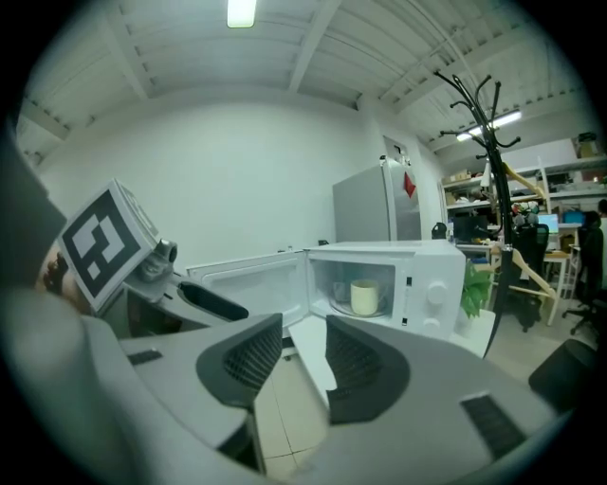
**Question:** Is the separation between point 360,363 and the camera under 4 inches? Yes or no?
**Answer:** Yes.

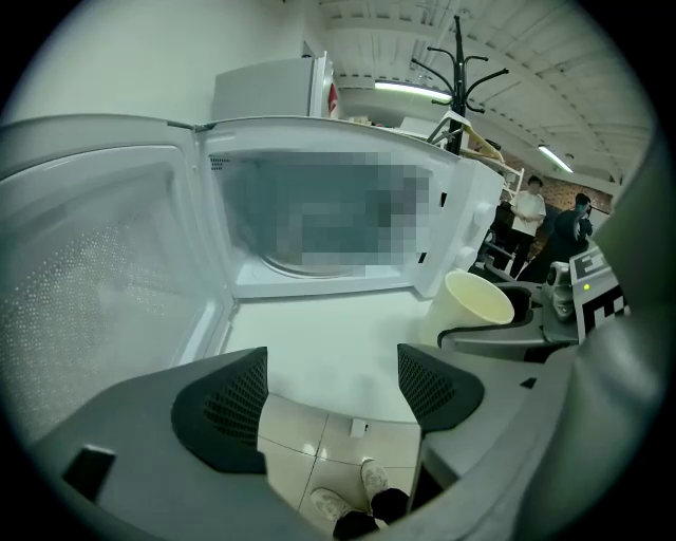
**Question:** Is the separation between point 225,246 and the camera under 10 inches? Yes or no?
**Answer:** Yes.

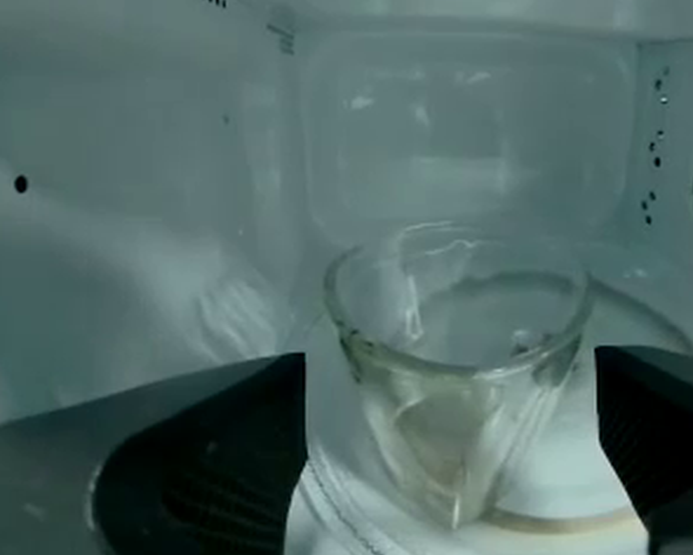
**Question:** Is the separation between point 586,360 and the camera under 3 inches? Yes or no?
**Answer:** No.

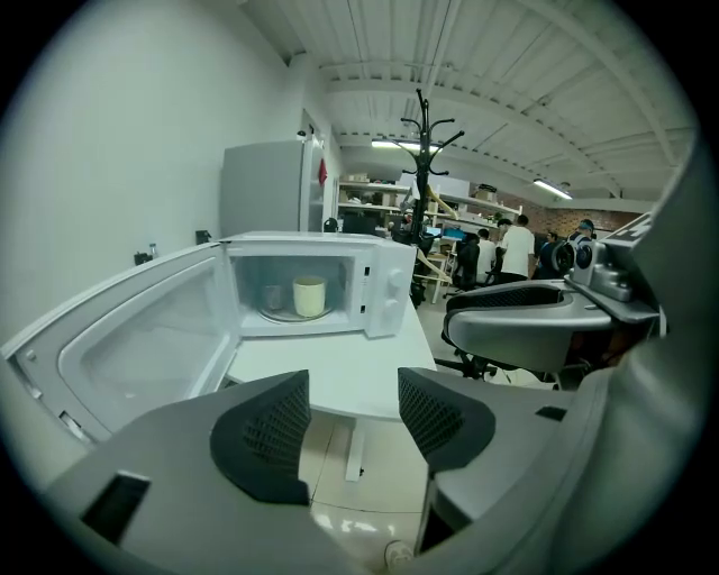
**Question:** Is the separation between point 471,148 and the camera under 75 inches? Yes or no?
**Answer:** No.

